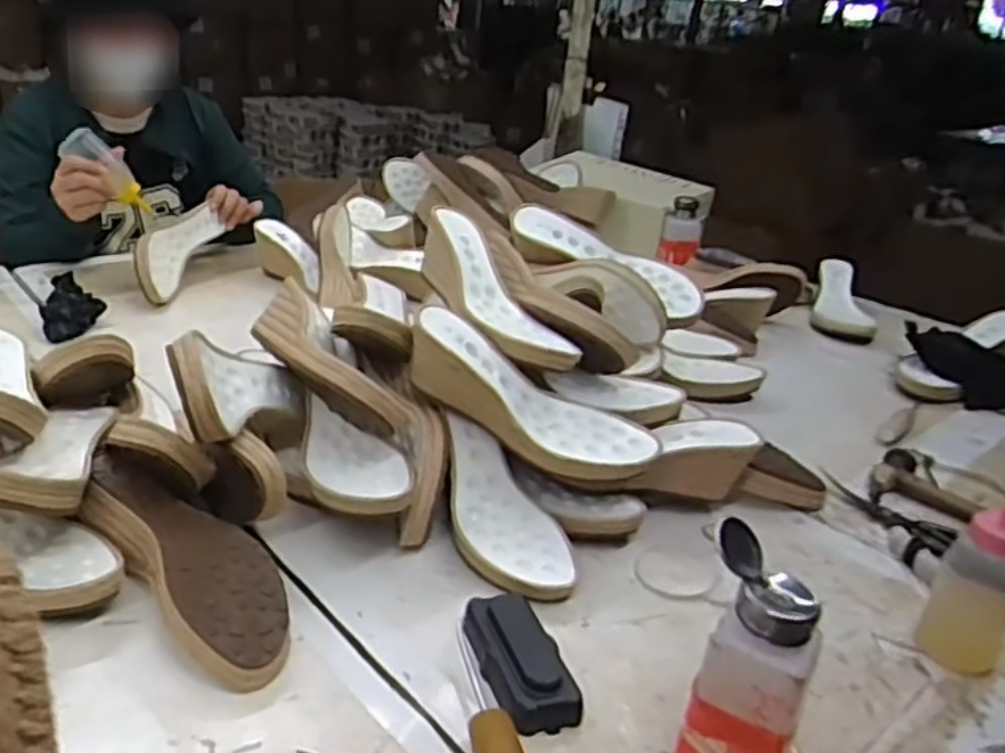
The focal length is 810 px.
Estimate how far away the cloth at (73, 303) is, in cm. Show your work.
Edges: (91, 293), (48, 341)
True size ≈ 8.3 cm
Size in pixels = √((91 − 48)² + (341 − 293)²) = 64 px
Distance from the camera = focal length × true size / size in pixels = 810 × 8.3 / 64 = 105.0 cm
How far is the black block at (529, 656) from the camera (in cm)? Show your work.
Edges: (487, 598), (557, 734)
True size ≈ 10.4 cm
Size in pixels = √((557 − 487)² + (734 − 598)²) = 153 px
Distance from the camera = focal length × true size / size in pixels = 810 × 10.4 / 153 = 55.1 cm
